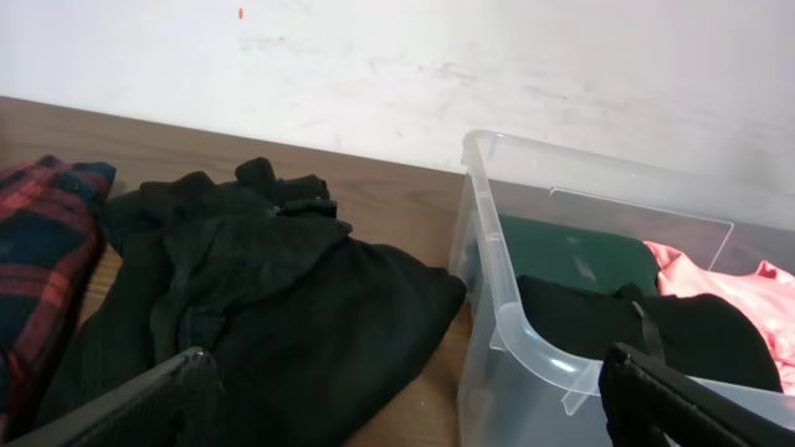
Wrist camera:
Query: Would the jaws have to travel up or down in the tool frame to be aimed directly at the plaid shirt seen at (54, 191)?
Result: down
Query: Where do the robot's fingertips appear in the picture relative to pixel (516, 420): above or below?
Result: above
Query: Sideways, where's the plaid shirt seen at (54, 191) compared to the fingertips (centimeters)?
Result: 27.8cm to the left
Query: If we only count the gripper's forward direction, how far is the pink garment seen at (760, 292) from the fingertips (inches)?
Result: 9.2in
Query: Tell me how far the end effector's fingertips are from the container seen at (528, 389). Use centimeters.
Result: 10.7cm
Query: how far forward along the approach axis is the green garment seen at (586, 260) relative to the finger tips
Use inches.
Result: 8.6in
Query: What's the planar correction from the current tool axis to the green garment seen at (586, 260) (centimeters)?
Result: 15.7cm to the right / 10.3cm down
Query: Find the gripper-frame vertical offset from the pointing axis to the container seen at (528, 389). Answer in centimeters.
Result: 7.1cm down
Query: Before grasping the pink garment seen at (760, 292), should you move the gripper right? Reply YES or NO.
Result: YES
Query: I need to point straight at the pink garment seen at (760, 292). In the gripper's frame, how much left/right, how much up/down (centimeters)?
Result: 33.5cm to the right / 14.7cm down
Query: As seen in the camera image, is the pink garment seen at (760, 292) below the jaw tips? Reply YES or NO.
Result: NO
